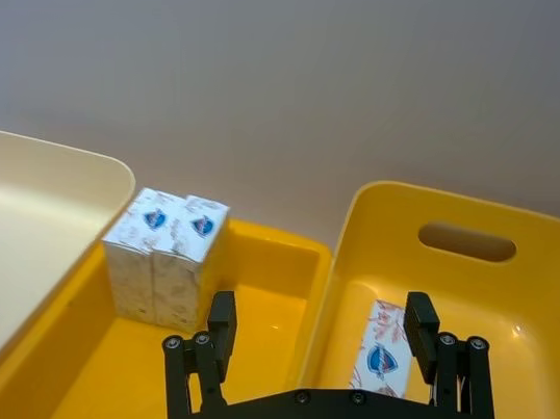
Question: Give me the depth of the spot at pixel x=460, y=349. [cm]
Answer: approximately 14.0 cm

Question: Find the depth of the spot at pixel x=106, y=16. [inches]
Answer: approximately 12.9 in

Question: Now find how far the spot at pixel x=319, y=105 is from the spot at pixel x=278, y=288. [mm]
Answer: approximately 164 mm

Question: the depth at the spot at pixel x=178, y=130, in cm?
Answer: approximately 37.8 cm

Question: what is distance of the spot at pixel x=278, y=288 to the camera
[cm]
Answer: approximately 37.0 cm

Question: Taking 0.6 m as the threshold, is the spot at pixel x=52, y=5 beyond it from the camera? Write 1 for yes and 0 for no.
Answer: 0

